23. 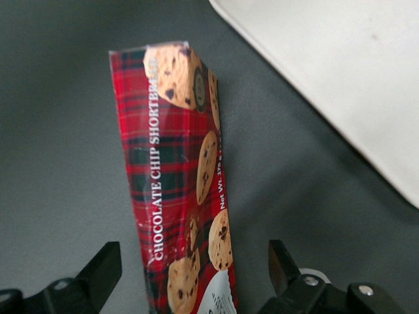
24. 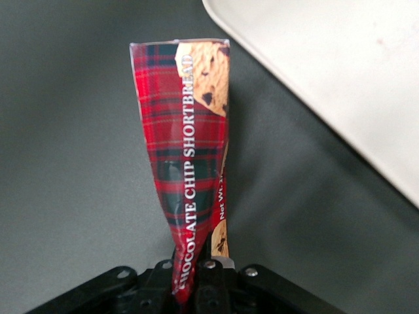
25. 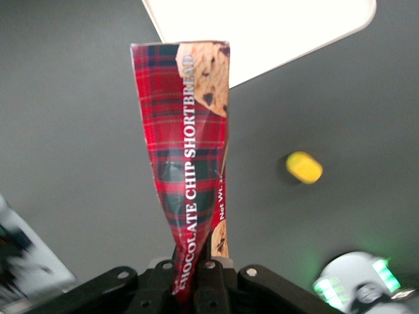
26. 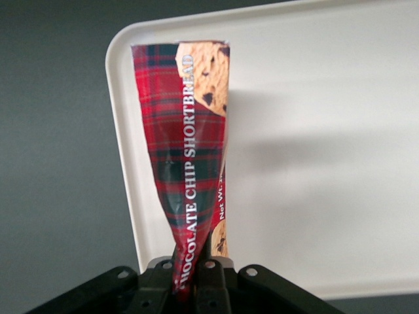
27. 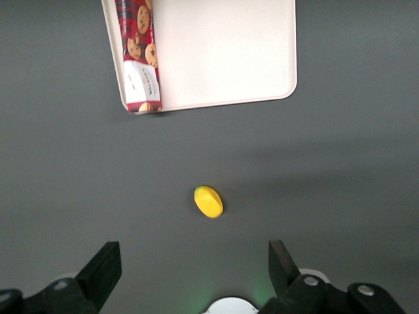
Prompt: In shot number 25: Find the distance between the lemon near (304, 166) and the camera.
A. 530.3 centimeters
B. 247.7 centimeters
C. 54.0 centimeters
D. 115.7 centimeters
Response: C

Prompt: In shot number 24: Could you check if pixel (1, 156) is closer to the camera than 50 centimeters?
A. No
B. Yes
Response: B

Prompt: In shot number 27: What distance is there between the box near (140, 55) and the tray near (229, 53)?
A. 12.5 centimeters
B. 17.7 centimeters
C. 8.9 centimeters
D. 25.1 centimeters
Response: B

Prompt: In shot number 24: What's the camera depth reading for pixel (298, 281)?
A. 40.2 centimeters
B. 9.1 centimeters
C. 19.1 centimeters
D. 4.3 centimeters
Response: C

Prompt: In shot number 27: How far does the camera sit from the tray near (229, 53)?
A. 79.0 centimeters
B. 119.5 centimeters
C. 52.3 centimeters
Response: C

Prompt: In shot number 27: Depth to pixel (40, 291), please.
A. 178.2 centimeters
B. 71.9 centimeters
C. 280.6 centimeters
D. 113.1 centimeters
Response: B

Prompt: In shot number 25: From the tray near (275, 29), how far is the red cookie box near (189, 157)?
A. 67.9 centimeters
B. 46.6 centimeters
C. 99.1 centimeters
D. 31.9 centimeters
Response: B

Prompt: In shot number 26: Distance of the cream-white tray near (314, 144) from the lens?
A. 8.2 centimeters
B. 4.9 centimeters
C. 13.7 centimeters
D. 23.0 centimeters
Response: D

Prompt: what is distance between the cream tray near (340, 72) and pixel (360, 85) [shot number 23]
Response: 1.7 centimeters

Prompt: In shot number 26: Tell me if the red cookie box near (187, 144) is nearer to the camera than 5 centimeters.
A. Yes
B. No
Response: B

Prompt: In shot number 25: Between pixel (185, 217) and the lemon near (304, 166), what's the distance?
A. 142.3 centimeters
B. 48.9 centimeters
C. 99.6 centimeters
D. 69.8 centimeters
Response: B

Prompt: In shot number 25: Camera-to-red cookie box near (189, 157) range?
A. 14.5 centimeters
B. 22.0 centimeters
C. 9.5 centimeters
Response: C

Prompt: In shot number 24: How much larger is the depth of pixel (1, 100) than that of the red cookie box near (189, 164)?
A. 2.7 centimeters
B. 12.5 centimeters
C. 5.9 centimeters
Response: B

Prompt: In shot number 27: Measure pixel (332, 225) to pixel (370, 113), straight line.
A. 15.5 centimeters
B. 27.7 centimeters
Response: B

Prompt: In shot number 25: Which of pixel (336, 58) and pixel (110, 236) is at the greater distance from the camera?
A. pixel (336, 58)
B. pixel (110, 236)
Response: B

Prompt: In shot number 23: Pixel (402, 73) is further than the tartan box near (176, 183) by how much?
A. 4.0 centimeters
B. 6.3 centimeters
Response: B

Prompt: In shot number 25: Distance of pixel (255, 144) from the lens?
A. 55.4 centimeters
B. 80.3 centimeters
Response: A

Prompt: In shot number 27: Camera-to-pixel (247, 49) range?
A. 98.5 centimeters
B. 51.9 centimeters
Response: B

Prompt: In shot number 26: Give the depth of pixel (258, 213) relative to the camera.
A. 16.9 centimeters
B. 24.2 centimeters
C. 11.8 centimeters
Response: B

